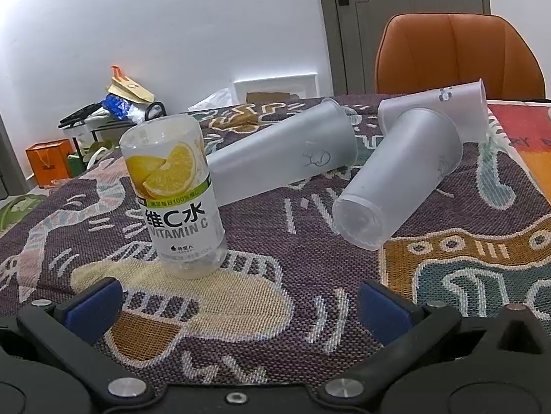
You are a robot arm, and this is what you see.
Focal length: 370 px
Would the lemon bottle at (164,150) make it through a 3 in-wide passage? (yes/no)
yes
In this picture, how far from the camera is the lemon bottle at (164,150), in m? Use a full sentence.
The distance between the lens and the lemon bottle at (164,150) is 0.252 m.
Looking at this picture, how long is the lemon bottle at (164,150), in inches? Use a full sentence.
The longest measurement of the lemon bottle at (164,150) is around 5.4 in.
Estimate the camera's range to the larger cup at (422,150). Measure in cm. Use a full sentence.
The camera sees the larger cup at (422,150) at a depth of 30.1 cm.
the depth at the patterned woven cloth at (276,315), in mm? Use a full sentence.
Along the camera's viewing axis, the patterned woven cloth at (276,315) is 259 mm out.
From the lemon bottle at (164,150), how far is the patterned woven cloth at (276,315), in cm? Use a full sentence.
The distance from the lemon bottle at (164,150) to the patterned woven cloth at (276,315) is 14.4 cm.
